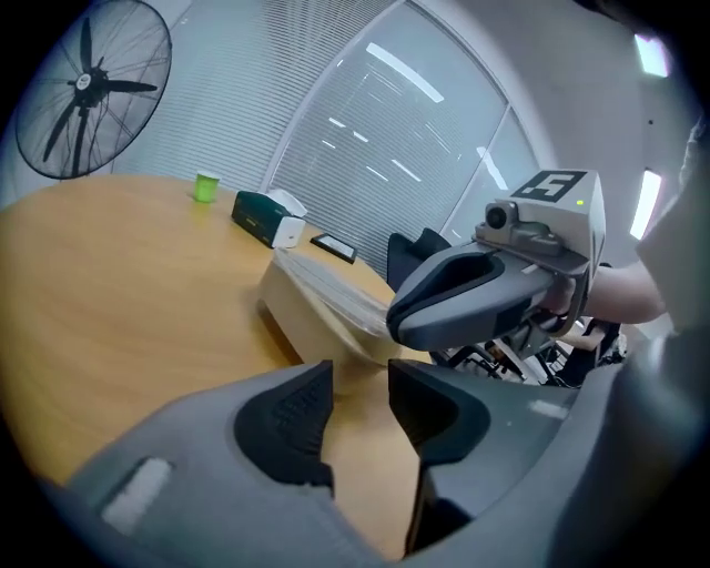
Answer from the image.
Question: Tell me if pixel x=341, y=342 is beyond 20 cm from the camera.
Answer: No.

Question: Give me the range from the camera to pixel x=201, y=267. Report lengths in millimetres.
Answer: Approximately 174 mm.

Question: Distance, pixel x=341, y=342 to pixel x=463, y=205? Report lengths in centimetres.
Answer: Approximately 132.6 cm.

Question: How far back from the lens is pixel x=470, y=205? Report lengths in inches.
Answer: Approximately 41.0 in.

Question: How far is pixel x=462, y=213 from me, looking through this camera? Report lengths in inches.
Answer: Approximately 41.6 in.

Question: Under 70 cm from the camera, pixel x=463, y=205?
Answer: No.

